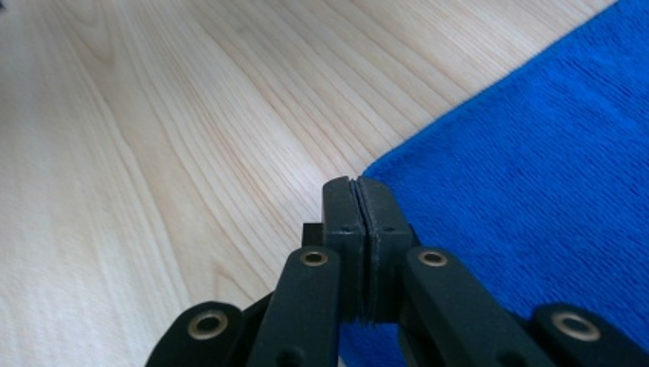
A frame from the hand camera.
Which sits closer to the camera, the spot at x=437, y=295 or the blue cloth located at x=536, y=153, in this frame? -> The spot at x=437, y=295 is nearer.
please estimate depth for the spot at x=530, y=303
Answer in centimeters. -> Approximately 11.1 cm.
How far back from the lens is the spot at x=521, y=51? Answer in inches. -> 6.3 in or so.
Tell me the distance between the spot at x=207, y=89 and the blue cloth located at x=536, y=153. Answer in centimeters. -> About 15.5 cm apart.
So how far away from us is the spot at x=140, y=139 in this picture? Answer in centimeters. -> It's 16.1 cm away.
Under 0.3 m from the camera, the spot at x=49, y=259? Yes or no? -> Yes
